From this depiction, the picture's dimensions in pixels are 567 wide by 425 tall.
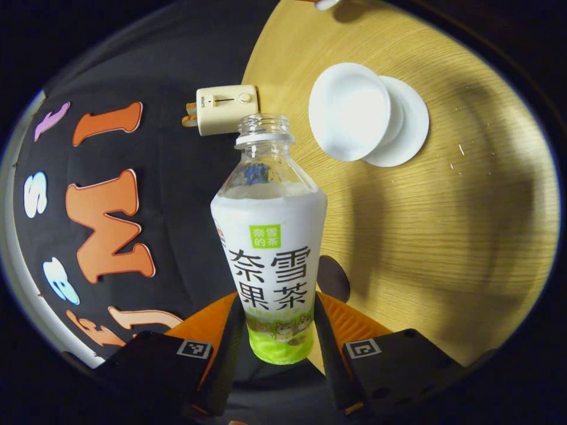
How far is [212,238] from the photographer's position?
563 millimetres

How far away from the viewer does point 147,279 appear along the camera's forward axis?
0.440m

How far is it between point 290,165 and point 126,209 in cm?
59.0

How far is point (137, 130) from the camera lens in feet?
1.417

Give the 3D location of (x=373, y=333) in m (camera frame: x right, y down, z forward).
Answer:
(0.049, 0.073, 0.072)

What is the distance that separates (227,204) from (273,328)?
8.8cm

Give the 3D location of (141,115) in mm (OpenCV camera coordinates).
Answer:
(-487, -389, 430)

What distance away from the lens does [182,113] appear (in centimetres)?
50.6

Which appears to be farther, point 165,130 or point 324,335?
point 165,130

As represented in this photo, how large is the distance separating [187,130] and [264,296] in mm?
651

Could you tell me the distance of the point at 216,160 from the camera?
58.2 centimetres

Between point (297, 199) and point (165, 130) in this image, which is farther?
point (165, 130)

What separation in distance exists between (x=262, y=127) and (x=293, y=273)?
8.3 cm

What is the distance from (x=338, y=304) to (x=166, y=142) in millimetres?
655

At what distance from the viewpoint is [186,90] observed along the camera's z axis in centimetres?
50.3

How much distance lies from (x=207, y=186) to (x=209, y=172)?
0.055 metres

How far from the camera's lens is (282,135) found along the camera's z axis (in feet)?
0.286

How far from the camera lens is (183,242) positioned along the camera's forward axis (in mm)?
515

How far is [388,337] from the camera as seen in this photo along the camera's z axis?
0.060 meters

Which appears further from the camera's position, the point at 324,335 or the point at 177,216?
the point at 177,216

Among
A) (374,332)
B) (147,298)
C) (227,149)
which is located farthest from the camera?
(227,149)

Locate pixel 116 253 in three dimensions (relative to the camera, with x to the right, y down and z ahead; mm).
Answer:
(-514, 140, 398)

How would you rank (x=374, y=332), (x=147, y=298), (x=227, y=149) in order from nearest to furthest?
(x=374, y=332), (x=147, y=298), (x=227, y=149)
